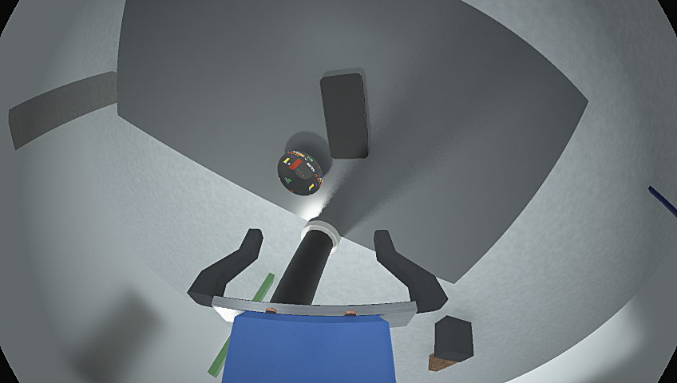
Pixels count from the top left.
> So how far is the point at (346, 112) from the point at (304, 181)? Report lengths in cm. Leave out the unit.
16.8
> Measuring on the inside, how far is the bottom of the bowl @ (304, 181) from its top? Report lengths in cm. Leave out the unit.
2.3
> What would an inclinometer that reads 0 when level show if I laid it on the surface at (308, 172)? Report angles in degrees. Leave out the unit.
2
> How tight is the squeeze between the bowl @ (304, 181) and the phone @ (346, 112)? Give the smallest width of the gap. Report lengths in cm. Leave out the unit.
2.7
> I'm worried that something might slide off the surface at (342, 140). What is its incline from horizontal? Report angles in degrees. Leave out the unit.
0
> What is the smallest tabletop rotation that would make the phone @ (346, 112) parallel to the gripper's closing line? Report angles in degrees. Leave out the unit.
82
